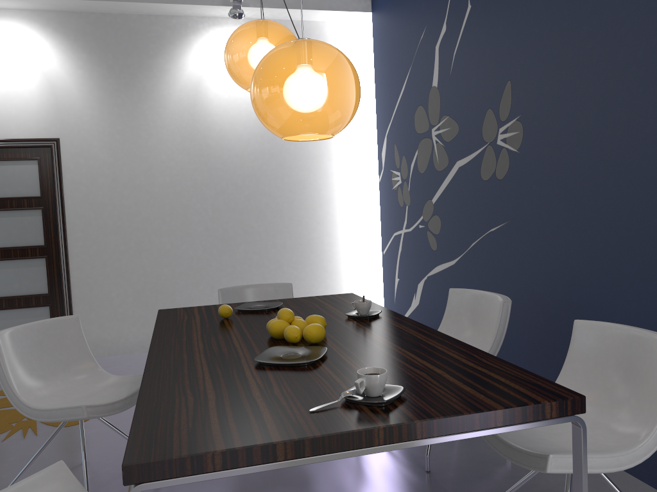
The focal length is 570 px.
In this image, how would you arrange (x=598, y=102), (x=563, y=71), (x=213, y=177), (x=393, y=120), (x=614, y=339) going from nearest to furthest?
(x=614, y=339), (x=598, y=102), (x=563, y=71), (x=393, y=120), (x=213, y=177)

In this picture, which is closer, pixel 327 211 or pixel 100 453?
pixel 100 453

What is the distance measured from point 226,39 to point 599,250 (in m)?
4.15

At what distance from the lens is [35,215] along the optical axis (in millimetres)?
5218

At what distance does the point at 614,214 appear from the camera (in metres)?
2.63

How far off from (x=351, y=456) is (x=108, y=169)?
15.4 ft

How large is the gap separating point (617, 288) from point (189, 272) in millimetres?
3969

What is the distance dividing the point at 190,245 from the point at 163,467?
448 centimetres

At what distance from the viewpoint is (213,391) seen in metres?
1.64

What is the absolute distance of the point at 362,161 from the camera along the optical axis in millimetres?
5937

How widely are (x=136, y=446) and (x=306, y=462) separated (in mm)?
380

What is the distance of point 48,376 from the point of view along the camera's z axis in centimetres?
277

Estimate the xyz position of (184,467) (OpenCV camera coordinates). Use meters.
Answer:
(-0.31, 0.47, 1.21)

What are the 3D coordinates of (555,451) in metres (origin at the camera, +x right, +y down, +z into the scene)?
(0.71, 0.64, 1.77)

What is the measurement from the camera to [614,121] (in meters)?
2.59

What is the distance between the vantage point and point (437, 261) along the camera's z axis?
14.7 feet

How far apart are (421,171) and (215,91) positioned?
224 cm

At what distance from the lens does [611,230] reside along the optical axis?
2.65 meters

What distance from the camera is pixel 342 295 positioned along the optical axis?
334 cm

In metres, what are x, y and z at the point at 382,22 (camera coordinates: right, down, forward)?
(0.51, -2.09, 5.31)

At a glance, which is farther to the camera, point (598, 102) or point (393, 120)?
point (393, 120)

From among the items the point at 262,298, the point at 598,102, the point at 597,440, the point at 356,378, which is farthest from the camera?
the point at 262,298
